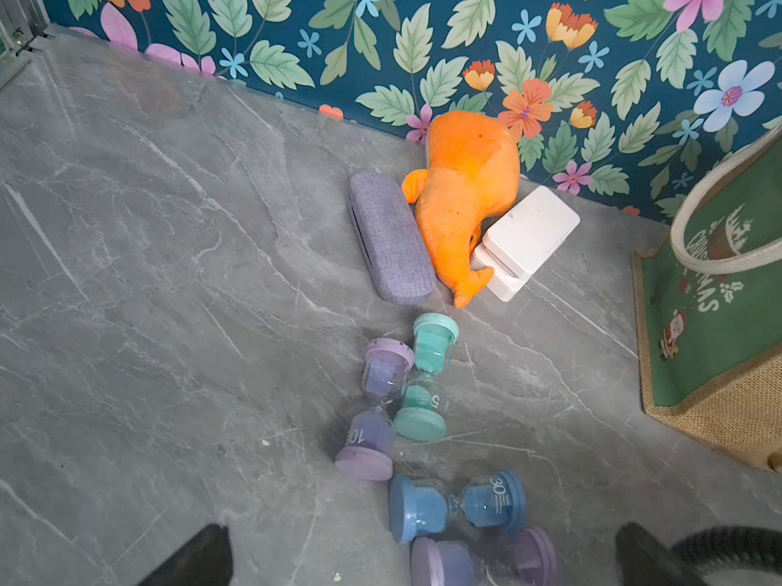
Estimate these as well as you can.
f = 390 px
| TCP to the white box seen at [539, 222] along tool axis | 0.390 meters. |
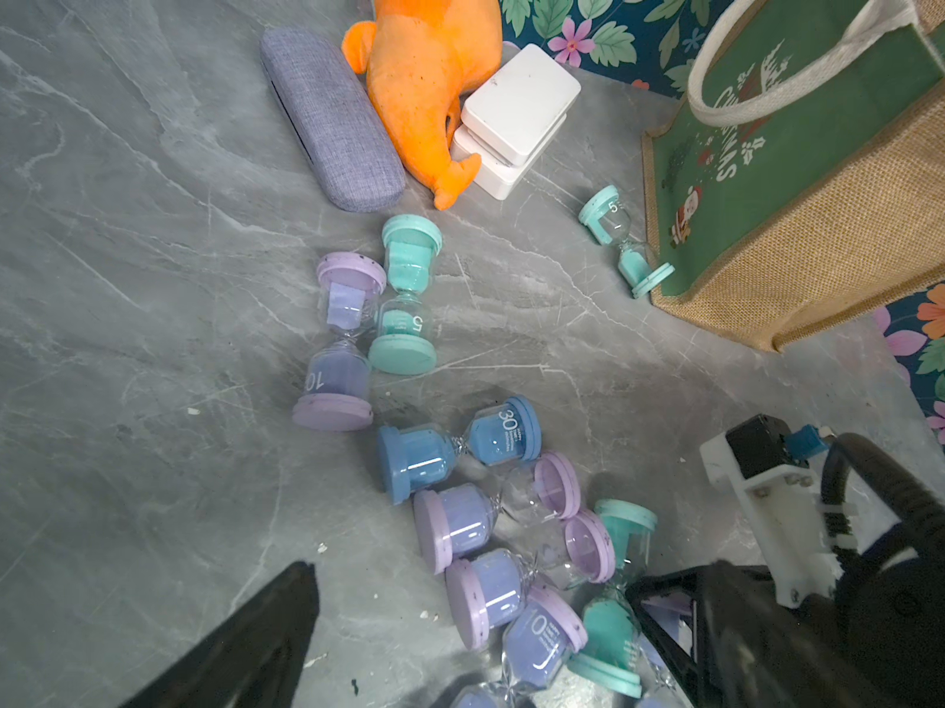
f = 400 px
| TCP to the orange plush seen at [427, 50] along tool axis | 0.319 meters. |
